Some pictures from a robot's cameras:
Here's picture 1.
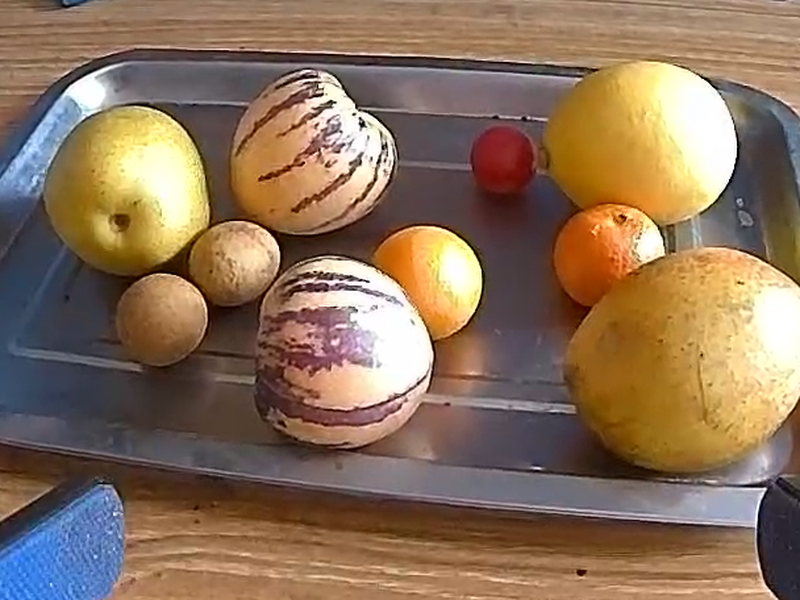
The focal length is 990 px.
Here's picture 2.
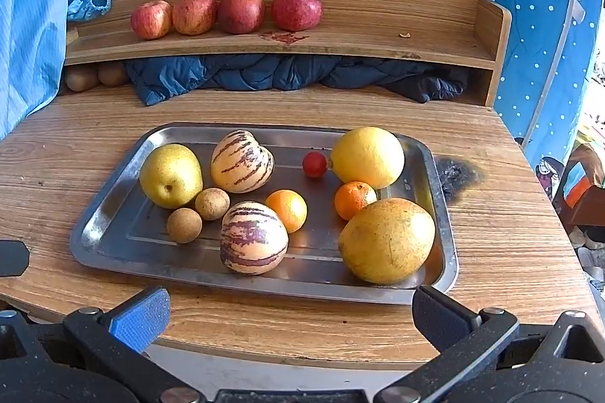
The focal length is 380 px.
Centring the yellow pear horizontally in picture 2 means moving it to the right.
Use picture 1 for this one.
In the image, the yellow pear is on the left.
